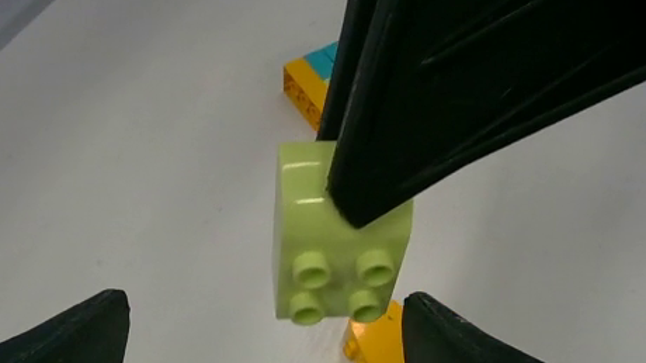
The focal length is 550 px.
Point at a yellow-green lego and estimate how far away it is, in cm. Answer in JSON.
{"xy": [334, 268], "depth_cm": 13.2}
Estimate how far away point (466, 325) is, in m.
0.116
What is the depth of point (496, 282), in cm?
40.0
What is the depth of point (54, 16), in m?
0.529
